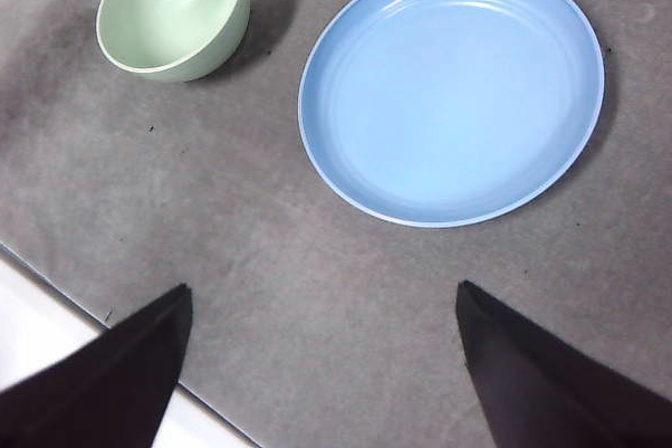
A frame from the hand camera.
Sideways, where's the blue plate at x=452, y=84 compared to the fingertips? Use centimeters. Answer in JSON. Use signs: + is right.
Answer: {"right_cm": 9.2}
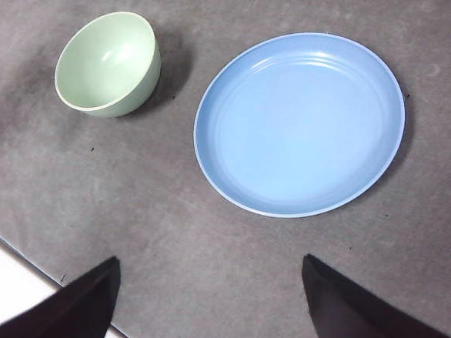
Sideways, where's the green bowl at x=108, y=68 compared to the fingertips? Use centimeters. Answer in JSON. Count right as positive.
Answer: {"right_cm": -13.6}
